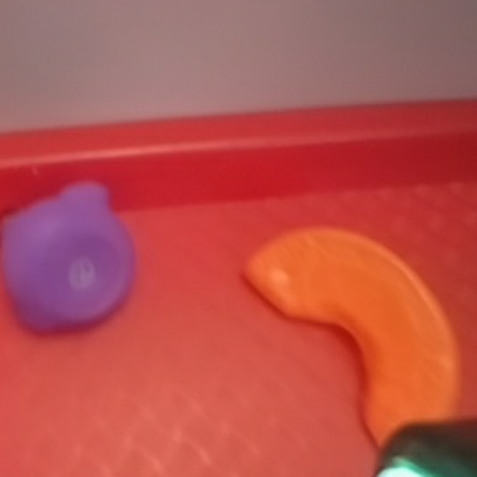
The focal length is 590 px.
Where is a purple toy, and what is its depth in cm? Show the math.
Pixel: (67, 260)
Edges: (5, 289), (128, 234)
Apparent size = √((128 - 5)² + (289 - 234)²) = 135 px
Actual size ≈ 3.1 cm
Distance from the camera = focal length × actual size / apparent size = 590 × 3.1 / 135 = 13.5 cm
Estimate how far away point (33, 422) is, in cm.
13.7
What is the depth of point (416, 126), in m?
0.161
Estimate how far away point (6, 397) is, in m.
0.138
